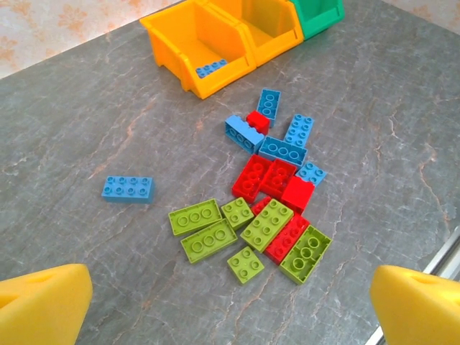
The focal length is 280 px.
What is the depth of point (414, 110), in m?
0.472
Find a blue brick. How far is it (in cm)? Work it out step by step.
Pixel: (128, 190)
Edges: (103, 189), (154, 190)
Apparent span = √((154 - 103)² + (190 - 189)²) = 51 px
True span ≈ 6.8 cm
Distance from the camera = focal length · true span / apparent span = 280 · 6.8 / 51 = 37.3 cm
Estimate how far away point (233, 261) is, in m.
0.327
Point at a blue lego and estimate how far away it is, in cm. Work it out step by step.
Pixel: (274, 147)
Edges: (261, 145), (303, 159)
Apparent span = √((303 - 261)² + (159 - 145)²) = 44 px
True span ≈ 6.4 cm
Distance from the camera = focal length · true span / apparent span = 280 · 6.4 / 44 = 40.7 cm
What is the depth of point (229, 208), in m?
0.361
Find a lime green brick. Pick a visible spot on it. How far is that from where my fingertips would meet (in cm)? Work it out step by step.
Where the fingertips would meet: at (230, 277), depth ≈ 9.4 cm
Lime green brick: at (305, 254), depth ≈ 33.9 cm
Forward = object depth - fingertip depth = 33.9 - 9.4 = 24.5 cm
Right of the fingertips ≈ 9.4 cm
Down from the fingertips ≈ 6.3 cm
Straight-line distance = √(forward² + right² + down²) = √(24.5² + 9.4² + 6.3²) = 27.0 cm
